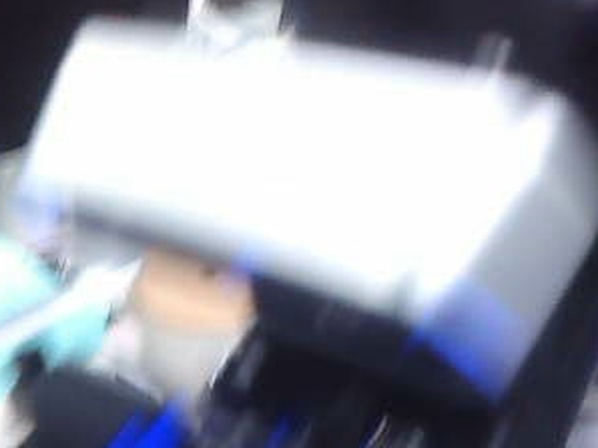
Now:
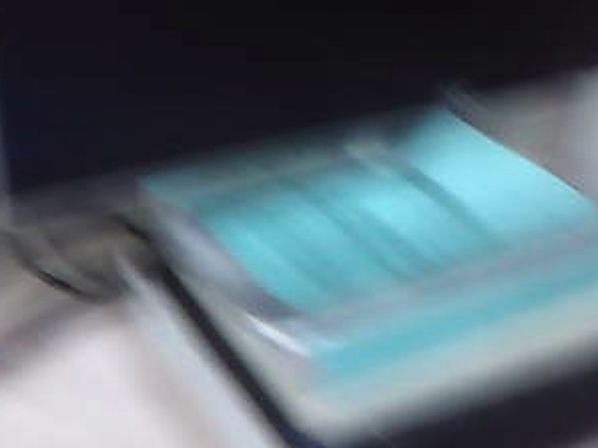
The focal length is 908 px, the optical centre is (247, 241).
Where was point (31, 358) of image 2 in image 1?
out of view
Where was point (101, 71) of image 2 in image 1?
out of view
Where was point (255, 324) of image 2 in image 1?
out of view
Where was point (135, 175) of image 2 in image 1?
out of view
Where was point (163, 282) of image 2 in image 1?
out of view
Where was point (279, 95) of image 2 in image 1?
out of view
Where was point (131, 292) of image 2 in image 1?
out of view
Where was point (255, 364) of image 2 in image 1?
out of view
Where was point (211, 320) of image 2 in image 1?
out of view
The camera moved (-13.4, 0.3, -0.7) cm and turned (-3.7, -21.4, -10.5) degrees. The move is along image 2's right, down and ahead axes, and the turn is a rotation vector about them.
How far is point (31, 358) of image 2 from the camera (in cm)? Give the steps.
Match in image 1: out of view, so can't triangulate
Depth by eye ≈ 57.5 cm
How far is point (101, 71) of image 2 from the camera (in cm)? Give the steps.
Match in image 1: out of view, so can't triangulate
Depth by eye ≈ 37.0 cm
